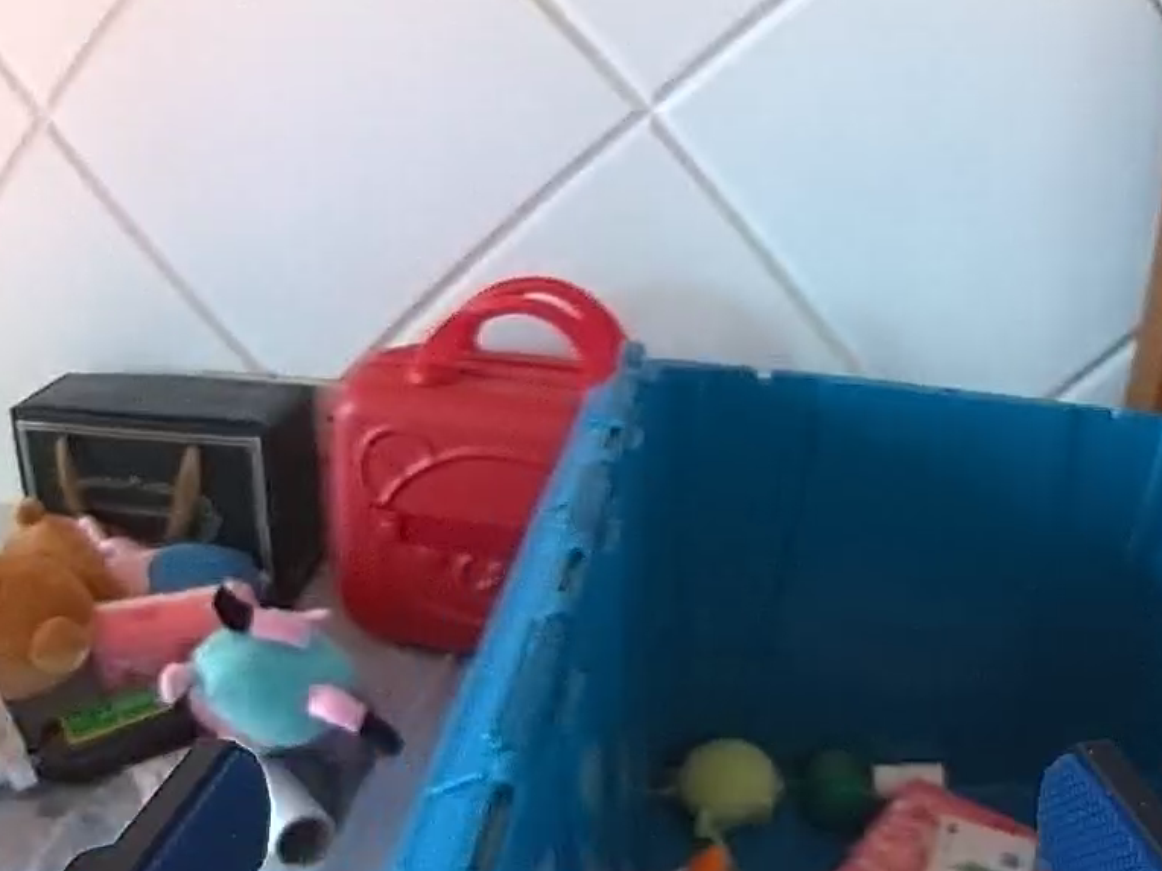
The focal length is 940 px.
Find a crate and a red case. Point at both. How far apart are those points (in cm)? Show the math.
Crate: at (796, 563), depth ~ 57.0 cm
Red case: at (449, 432), depth ~ 64.0 cm
Offset in the image plane ~ 24.3 cm
Depth offset = 64.0 - 57.0 = 7.0 cm
Distance = sqrt(offset in the image plane**2 + depth offset**2) = sqrt(24.3**2 + 7.0**2) = 25.3 cm
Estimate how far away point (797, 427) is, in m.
0.542
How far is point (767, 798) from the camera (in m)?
0.565
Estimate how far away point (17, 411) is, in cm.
68.6
